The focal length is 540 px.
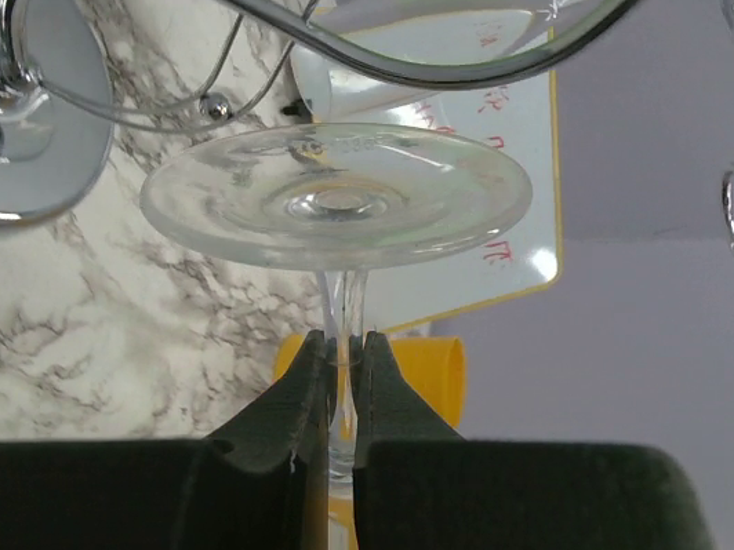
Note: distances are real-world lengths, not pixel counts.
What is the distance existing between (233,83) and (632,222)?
30.30 inches

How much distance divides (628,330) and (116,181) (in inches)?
33.94

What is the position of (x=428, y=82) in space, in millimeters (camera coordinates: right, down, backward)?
(23, -72, -200)

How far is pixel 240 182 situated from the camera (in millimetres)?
109

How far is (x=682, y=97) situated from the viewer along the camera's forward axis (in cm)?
68.0

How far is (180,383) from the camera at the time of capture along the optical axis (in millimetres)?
396

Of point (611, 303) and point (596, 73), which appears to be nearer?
point (596, 73)

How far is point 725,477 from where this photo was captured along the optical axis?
777 mm

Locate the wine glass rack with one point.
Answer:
(482,73)

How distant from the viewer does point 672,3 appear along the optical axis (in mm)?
572

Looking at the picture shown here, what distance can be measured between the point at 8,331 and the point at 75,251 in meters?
0.058

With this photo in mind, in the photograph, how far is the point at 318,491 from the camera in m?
0.079

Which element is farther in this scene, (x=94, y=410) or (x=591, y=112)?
(x=591, y=112)

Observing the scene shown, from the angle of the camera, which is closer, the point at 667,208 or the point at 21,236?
the point at 21,236

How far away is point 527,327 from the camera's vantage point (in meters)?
0.994

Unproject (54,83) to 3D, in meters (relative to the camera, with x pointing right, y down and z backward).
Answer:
(-0.161, -0.099, -0.278)

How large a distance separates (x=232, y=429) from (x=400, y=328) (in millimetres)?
558

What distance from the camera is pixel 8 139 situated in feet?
0.845
